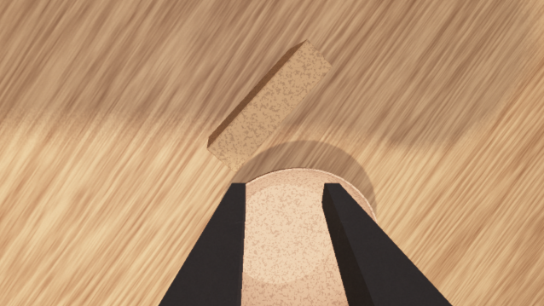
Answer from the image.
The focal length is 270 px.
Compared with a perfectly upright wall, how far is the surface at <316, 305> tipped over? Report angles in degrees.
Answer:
33 deg.
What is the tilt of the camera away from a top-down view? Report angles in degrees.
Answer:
18 deg.
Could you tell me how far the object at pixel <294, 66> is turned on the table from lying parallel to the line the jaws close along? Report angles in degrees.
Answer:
47 deg.
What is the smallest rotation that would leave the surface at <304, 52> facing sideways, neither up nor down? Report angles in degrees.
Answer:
89 deg.
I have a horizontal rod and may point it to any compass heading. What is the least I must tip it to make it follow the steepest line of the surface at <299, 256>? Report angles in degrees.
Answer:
0 deg.
